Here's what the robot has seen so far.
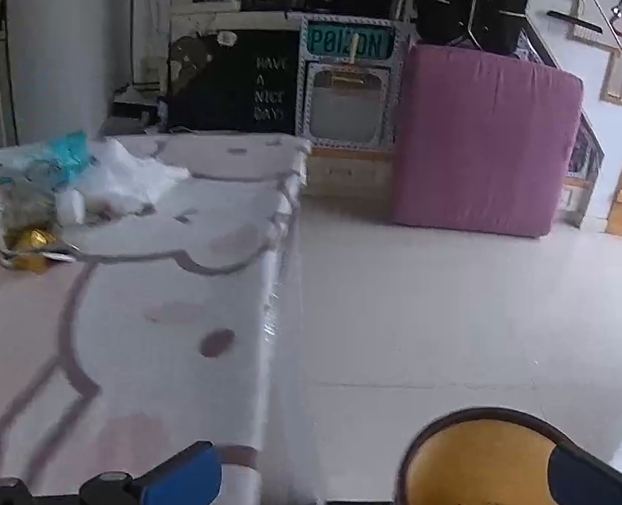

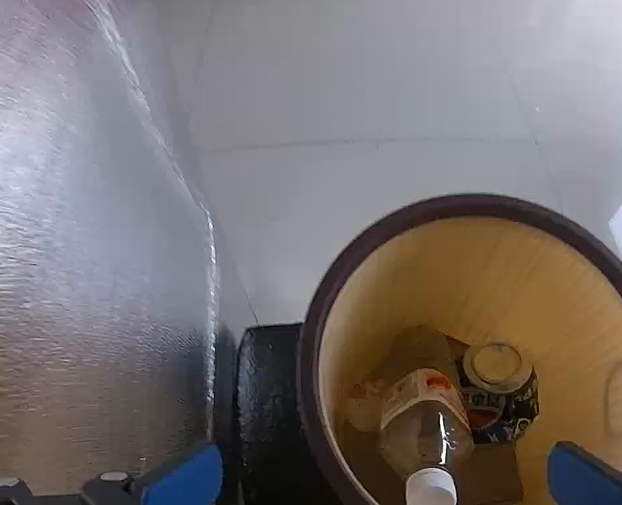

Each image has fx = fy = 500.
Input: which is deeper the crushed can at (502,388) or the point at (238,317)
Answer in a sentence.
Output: In terms of distance to the camera, between the crushed can at (502,388) and the point at (238,317) the larger belongs to the point at (238,317).
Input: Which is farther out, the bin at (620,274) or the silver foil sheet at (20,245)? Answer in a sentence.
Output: Of the bin at (620,274) and the silver foil sheet at (20,245), the one with the larger depth is the bin.
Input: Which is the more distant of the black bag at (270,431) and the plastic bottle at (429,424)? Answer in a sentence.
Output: Of the pair the black bag at (270,431) and the plastic bottle at (429,424), the one farther out is the black bag.
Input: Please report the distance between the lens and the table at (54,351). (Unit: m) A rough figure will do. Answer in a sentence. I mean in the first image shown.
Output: The camera is separated from the table at (54,351) by 0.3 m.
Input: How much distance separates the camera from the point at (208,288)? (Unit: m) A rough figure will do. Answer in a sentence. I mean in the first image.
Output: The camera sees the point at (208,288) at a depth of 0.4 m.
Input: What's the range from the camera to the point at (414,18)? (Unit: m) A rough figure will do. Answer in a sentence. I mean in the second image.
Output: Looking through the camera, the point at (414,18) is about 1.3 m away.
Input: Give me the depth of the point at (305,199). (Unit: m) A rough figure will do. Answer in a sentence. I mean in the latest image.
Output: The point at (305,199) appears at a camera distance of 0.9 m.
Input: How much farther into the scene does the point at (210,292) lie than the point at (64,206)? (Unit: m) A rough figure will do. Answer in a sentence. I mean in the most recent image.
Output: With the point at (64,206) set to zero depth, the point at (210,292) sits at 0.2 m.
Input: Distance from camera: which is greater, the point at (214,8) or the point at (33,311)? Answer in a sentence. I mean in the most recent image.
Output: Of the point at (214,8) and the point at (33,311), the camera is farther from the point at (214,8).
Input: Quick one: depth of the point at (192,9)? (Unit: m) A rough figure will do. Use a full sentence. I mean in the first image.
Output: The distance from the camera to the point at (192,9) comes out to 1.9 m.
